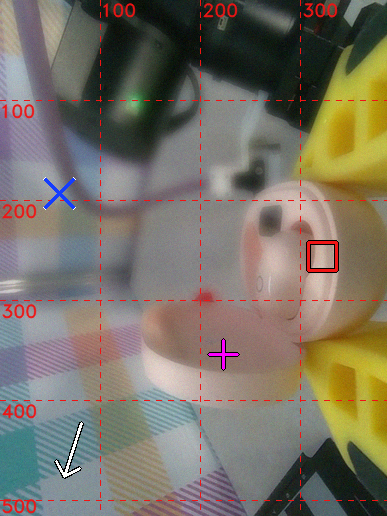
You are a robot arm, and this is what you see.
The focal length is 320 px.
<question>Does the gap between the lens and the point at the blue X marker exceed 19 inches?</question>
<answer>yes</answer>
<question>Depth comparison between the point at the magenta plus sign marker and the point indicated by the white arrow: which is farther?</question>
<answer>point indicated by the white arrow</answer>
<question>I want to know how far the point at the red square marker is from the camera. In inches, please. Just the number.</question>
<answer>2.4</answer>
